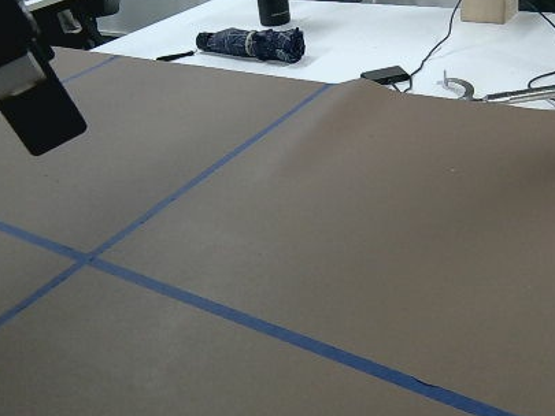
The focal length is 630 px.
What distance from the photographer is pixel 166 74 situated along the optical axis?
91.9cm

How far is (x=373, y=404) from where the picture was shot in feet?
1.232

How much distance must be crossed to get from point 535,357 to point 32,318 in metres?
0.358

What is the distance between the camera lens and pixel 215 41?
128.0cm

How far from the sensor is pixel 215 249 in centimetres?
53.0

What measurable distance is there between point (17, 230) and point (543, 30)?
98.9cm

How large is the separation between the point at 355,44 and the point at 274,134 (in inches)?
23.58

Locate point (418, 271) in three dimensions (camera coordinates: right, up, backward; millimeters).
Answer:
(105, -47, -467)

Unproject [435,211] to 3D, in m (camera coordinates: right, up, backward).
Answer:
(0.133, -0.003, -0.529)

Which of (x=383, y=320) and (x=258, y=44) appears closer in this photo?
(x=383, y=320)

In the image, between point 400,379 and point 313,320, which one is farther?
point 313,320

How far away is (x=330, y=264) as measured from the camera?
49.1 centimetres

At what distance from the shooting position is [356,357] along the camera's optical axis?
40.7cm

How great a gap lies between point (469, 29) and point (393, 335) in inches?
37.74

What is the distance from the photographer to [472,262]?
18.34 inches

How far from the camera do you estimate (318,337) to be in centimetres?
42.7

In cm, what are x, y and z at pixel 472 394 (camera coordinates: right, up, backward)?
(11.3, -10.9, -36.9)

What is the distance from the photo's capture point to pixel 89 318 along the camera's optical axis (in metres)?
0.483

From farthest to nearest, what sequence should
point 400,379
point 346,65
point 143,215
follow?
point 346,65 → point 143,215 → point 400,379

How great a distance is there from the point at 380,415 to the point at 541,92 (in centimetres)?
66.3

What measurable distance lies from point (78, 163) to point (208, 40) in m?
0.664

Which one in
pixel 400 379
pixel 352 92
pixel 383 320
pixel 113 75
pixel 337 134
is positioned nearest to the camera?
pixel 400 379

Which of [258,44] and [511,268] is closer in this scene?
[511,268]
